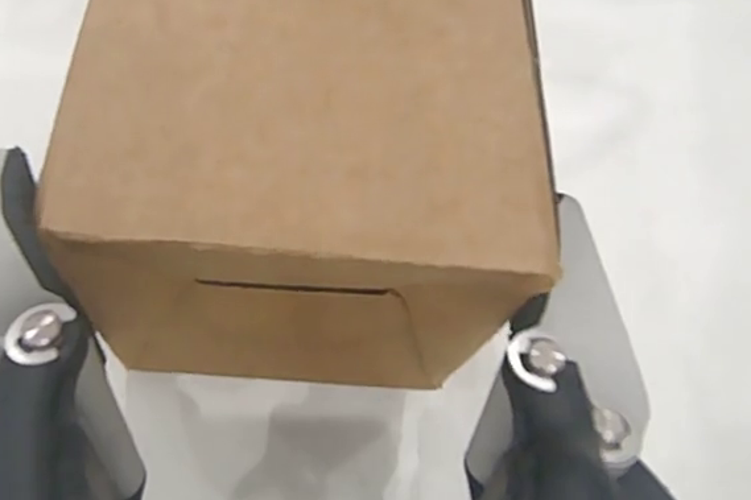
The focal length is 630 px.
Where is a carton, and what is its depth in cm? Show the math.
Position in the image: (301, 112)
Edge pixels: (56, 120), (551, 169)
Size in the image = √((551 - 56)² + (169 - 120)²) = 497 px
Actual size ≈ 7.8 cm
Distance from the camera = focal length · actual size / size in the image = 630 · 7.8 / 497 = 9.9 cm
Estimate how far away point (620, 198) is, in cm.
19.4
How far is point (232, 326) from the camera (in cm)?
11.7
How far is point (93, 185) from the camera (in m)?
0.093
